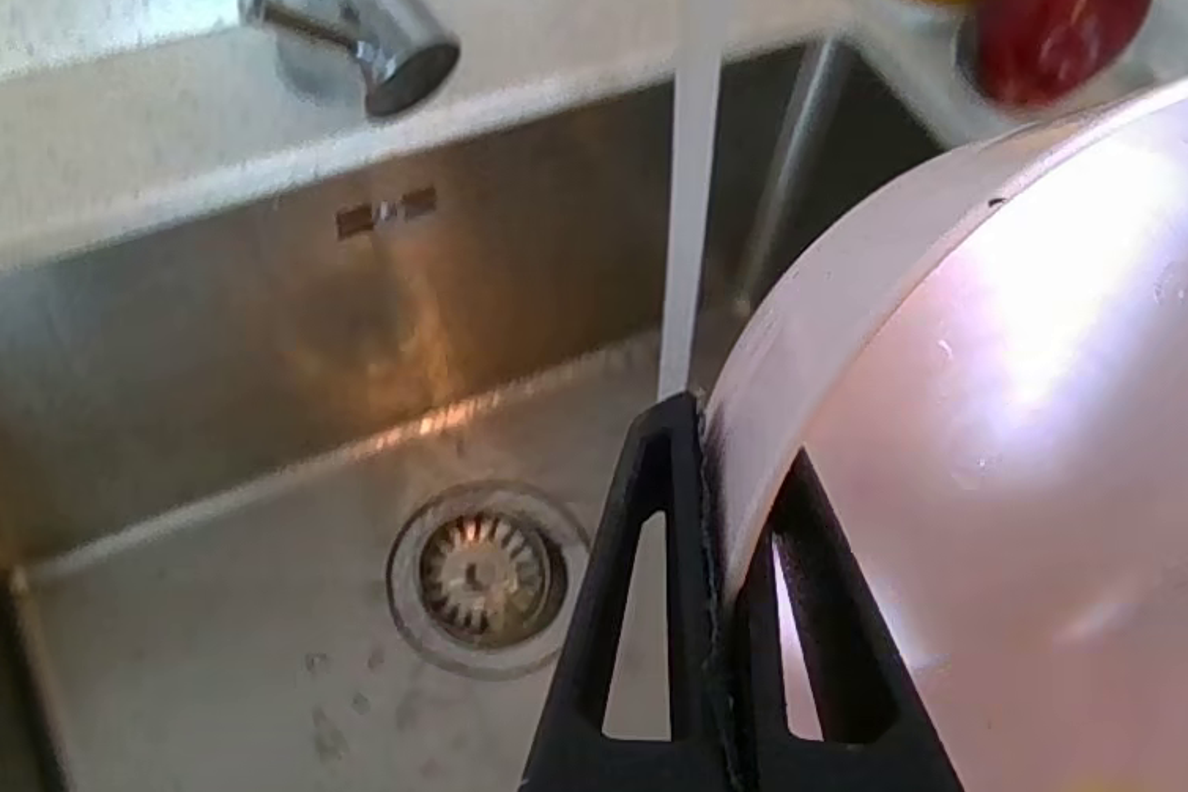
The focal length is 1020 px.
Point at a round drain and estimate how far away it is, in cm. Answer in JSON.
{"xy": [490, 545], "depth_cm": 58.1}
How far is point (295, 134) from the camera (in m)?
0.43
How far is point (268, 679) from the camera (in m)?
0.53
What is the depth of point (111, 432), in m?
0.49
